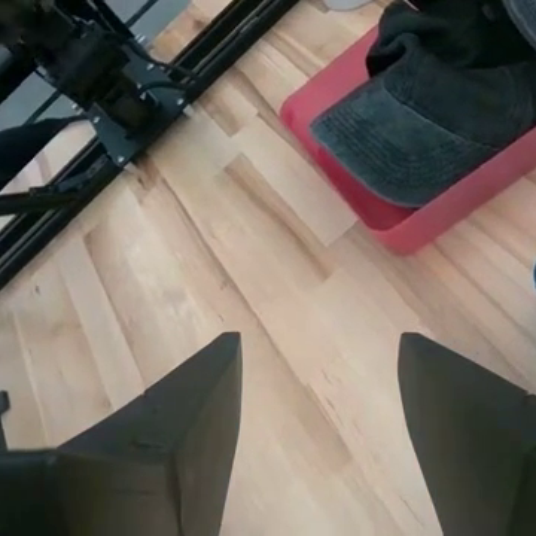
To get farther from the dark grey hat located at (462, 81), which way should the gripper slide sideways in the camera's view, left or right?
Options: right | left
left
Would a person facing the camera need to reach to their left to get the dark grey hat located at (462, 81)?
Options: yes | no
yes
